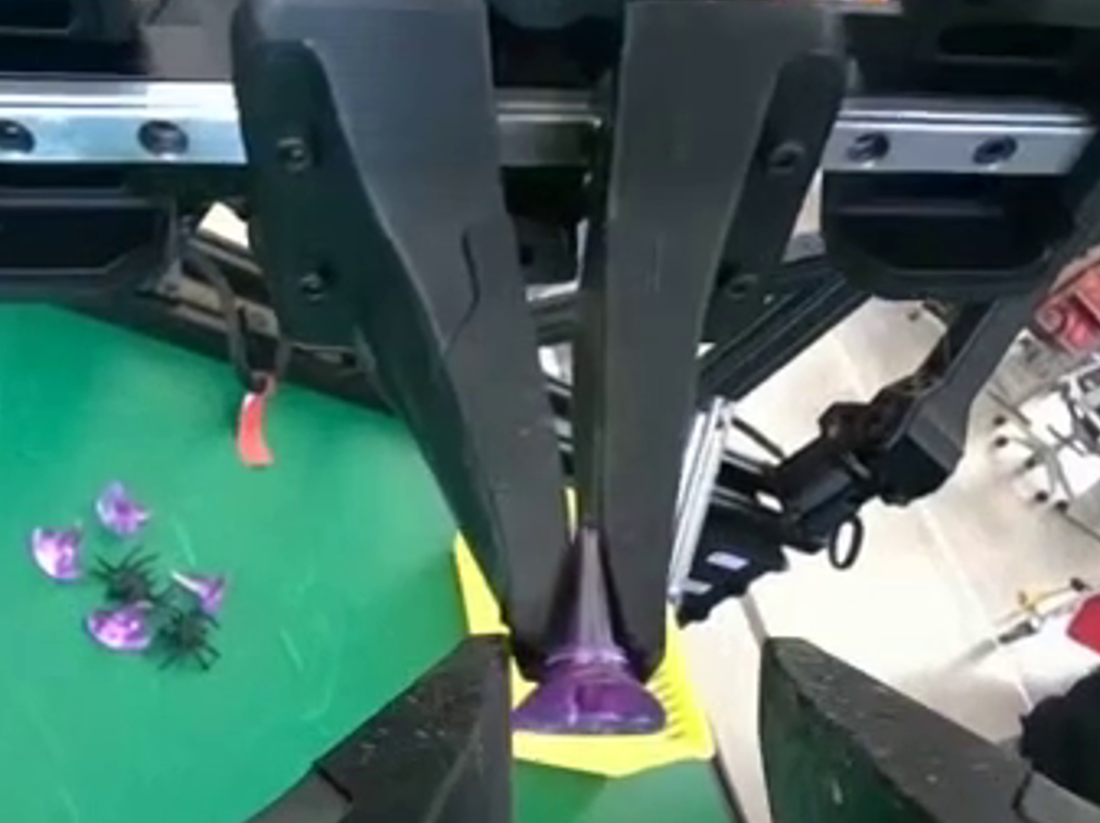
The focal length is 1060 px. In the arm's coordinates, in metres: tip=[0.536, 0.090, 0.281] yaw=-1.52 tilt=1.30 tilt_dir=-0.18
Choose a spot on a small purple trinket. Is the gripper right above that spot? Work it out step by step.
Small purple trinket: at (119, 507)
Where the gripper would land: (642, 680)
Error right in the picture ≈ -0.017 m
Error up in the picture ≈ 0.255 m
Picture right, in the arm's axes = (cos(yaw), sin(yaw)) = (cos(-1.52), sin(-1.52)) = (0.051, -0.999)
Picture up, in the arm's axes = (-sin(yaw), cos(yaw)) = (0.999, 0.051)
Move = error right · picture right + error up · picture up = -0.017 · (0.051, -0.999) + 0.255 · (0.999, 0.051) = (0.254, 0.030) m
Goal = tip + move = (0.536, 0.090) + (0.254, 0.030) = (0.790, 0.120) m
Length of the move = √(0.254² + 0.030²) = 0.256 m
Lined up (within 0.02 m)? 0.256 ≥ 0.02, so no
